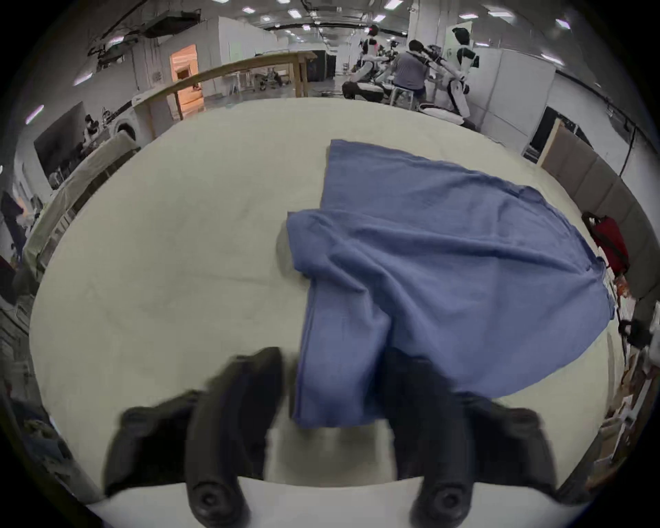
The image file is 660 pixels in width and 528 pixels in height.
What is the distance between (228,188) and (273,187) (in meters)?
0.063

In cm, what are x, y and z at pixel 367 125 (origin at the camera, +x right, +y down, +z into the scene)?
(8.7, -32.4, 37.6)

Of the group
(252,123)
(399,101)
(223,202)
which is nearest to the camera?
(223,202)

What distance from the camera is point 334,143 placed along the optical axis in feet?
0.958

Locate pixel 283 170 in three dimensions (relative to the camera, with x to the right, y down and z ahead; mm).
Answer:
(-63, -126, 238)

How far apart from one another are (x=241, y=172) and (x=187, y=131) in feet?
1.694

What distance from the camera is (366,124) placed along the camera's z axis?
1.251 feet

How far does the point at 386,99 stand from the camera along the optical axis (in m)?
2.463

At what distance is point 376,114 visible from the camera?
0.462 m

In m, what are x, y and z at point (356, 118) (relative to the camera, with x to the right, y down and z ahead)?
(0.068, -0.377, 0.412)

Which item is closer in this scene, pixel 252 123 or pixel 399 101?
pixel 252 123

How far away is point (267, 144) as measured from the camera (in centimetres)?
29.0

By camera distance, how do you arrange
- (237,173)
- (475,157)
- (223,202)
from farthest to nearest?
(475,157), (237,173), (223,202)

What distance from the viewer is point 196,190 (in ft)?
0.725

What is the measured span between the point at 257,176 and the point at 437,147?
0.370 m

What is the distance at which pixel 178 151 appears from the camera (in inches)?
12.90

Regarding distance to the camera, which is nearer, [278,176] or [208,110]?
[278,176]

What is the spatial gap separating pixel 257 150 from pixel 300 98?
23.85 inches

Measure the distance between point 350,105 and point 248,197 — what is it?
2.021 feet

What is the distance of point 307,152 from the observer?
0.270 metres

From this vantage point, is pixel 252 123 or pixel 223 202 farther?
pixel 252 123

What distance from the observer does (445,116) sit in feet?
4.977

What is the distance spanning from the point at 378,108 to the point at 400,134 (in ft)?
1.077
